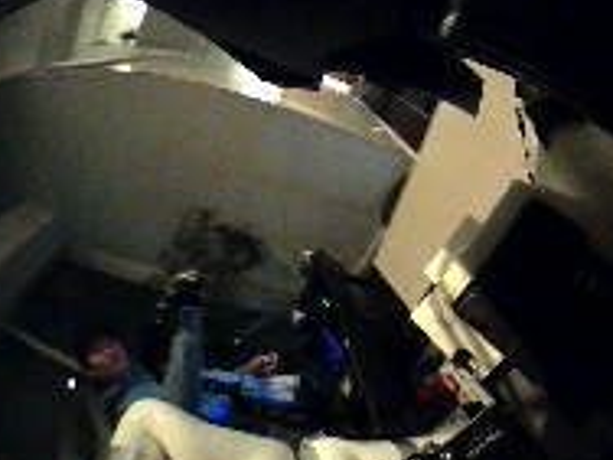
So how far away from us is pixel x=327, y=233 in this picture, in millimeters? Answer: Approximately 2100mm
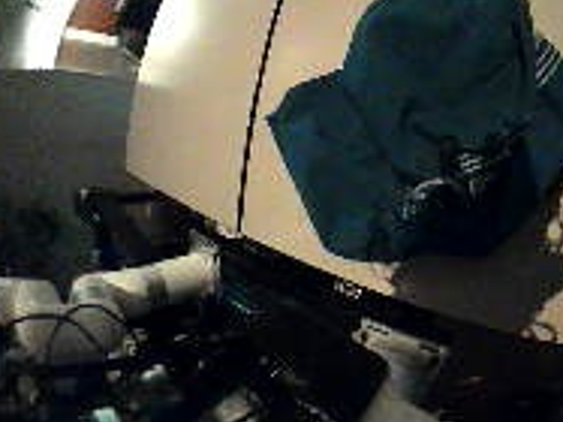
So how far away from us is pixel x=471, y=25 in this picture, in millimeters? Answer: Approximately 120mm
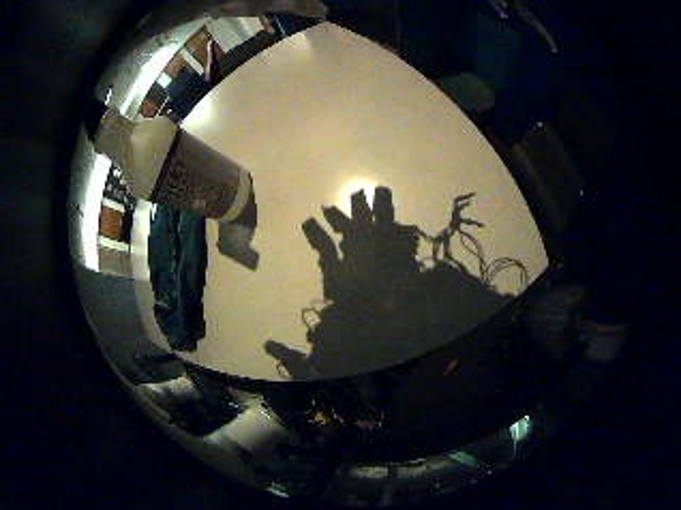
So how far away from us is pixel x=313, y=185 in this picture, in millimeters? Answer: Approximately 160mm
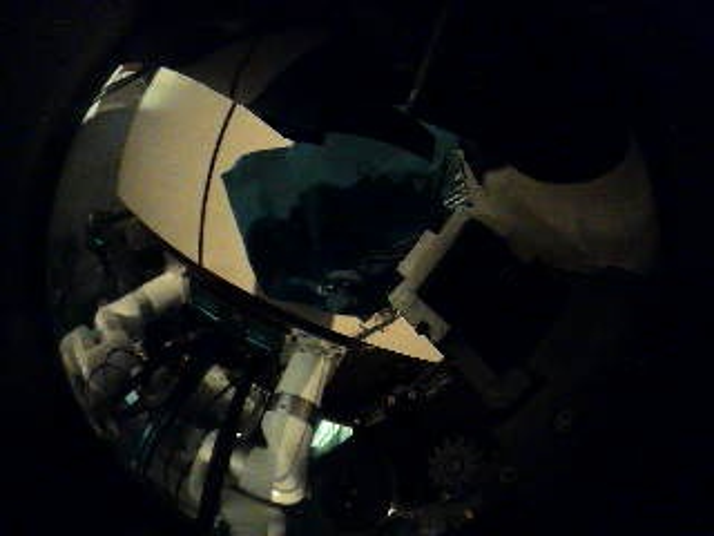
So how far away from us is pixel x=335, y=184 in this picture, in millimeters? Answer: Approximately 181mm
